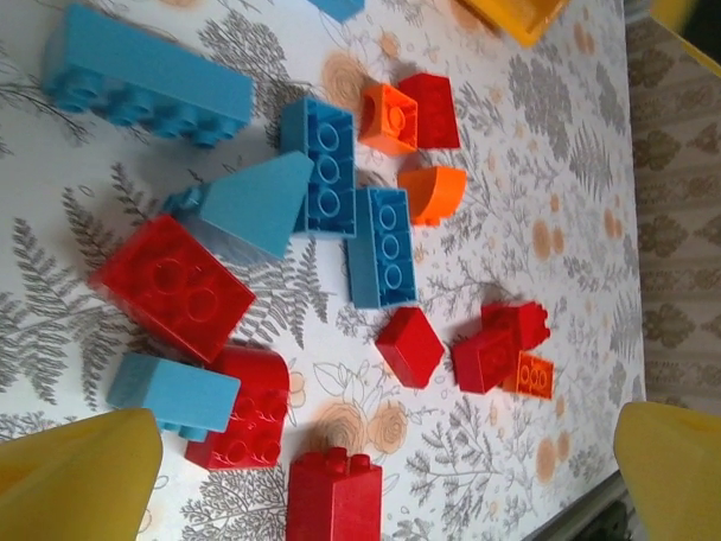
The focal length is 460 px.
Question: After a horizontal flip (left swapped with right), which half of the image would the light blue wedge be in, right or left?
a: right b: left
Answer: a

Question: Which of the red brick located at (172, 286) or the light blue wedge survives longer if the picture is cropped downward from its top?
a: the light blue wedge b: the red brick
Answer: b

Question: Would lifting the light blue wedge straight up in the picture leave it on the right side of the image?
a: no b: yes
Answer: a

